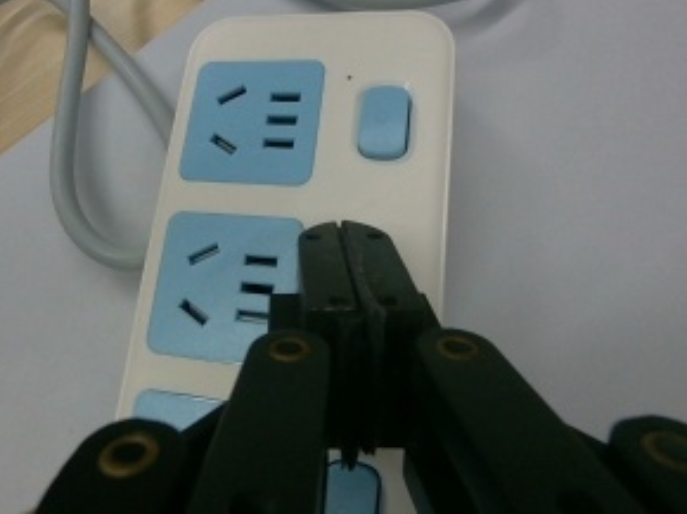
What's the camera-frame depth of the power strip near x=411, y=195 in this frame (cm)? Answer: 11.6
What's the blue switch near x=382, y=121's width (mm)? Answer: 12
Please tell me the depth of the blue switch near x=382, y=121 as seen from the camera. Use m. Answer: 0.121
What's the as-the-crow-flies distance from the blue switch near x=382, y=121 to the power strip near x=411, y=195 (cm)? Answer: 1.9
